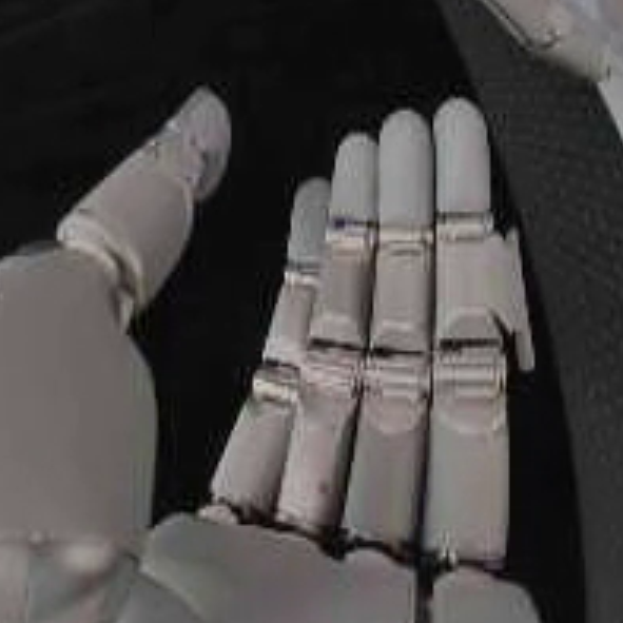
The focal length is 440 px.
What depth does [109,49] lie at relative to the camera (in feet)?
2.821

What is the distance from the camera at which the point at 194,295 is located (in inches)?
23.79

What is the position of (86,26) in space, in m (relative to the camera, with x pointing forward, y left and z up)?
(0.892, 0.543, 0.587)

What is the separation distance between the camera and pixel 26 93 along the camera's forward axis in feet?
2.667

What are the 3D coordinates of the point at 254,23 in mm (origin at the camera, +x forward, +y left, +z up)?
(876, 106, 513)

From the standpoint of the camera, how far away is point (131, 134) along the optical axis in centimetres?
76.4

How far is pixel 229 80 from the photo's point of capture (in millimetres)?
815

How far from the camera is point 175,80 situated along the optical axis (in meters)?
0.817

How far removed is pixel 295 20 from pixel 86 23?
1.772 feet

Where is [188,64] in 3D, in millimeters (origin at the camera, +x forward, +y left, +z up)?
(834, 248, 425)

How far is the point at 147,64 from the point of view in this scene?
836 millimetres

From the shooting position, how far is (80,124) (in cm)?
77.7

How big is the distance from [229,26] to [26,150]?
506 millimetres

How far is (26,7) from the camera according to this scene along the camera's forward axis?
94.0cm
